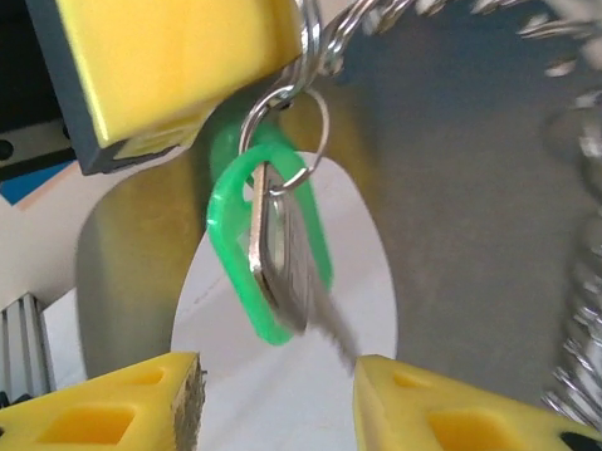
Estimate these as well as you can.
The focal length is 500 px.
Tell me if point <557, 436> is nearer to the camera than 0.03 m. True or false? false
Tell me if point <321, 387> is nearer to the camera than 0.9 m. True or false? true
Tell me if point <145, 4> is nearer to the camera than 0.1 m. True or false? true
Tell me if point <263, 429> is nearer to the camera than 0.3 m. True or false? false
